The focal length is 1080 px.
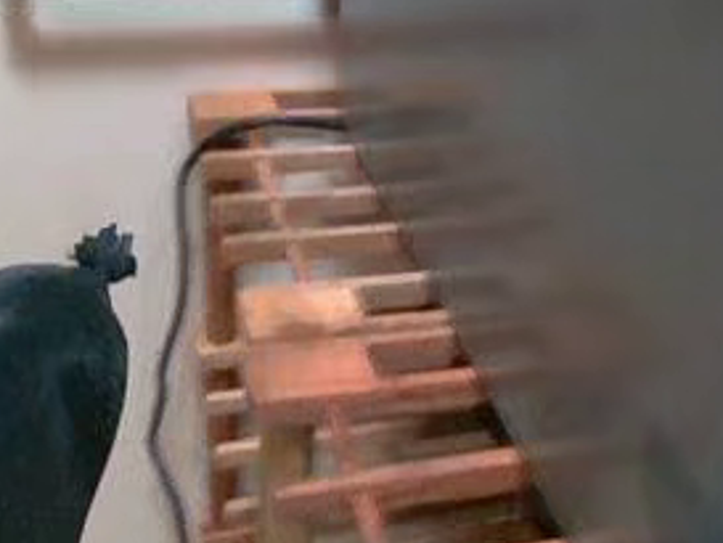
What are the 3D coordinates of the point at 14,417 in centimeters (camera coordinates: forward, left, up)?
(7.6, 2.4, -1.0)

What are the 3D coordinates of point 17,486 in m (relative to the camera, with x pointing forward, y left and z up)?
(0.075, 0.024, -0.015)

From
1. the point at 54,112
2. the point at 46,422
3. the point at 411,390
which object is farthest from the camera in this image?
the point at 54,112

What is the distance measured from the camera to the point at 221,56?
2.129 ft

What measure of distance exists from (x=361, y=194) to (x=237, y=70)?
5.39 inches

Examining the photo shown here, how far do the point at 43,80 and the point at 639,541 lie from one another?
44.9cm

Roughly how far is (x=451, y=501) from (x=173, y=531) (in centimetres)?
50.3

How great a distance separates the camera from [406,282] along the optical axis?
0.50 meters

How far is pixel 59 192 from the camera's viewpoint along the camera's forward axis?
26.50 inches

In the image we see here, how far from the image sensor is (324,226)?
0.56 meters

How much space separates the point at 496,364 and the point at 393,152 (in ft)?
0.52

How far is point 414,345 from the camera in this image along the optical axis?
465 millimetres

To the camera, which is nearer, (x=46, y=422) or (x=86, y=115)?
(x=46, y=422)

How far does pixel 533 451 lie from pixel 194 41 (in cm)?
35.4

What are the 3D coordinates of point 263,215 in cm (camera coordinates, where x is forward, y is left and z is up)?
(56.7, 5.1, 2.9)

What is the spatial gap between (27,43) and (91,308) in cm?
56.4

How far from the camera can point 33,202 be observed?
67.3 centimetres

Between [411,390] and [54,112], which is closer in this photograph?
[411,390]

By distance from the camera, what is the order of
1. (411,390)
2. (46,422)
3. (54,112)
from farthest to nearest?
(54,112) → (411,390) → (46,422)

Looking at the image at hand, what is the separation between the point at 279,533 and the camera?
1.608ft

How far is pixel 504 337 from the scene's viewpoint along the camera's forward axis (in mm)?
412

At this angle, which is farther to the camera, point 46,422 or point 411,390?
point 411,390

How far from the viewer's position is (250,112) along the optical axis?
63.9 centimetres
